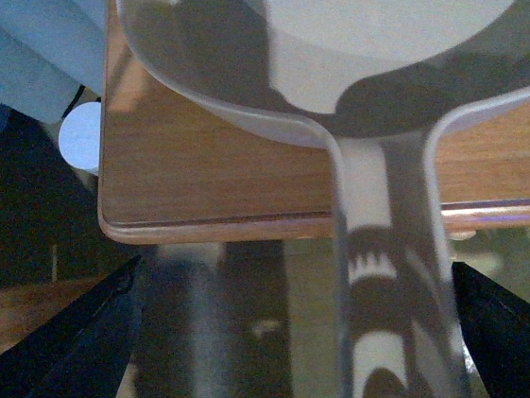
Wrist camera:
[request] Is the target, the handle at (393,274), left or right of where the fingers are? Tell me briefly.
[reply] For the handle at (393,274), it's right.
